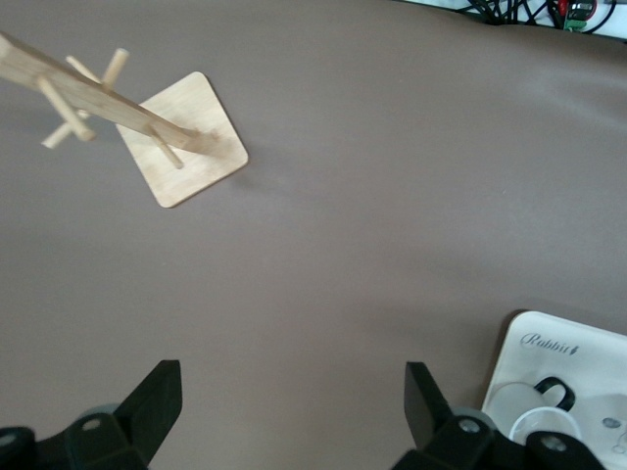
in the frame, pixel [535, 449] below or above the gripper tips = below
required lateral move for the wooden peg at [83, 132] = left
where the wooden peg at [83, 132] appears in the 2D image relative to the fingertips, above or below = above
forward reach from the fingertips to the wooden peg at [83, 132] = 11.3 centimeters
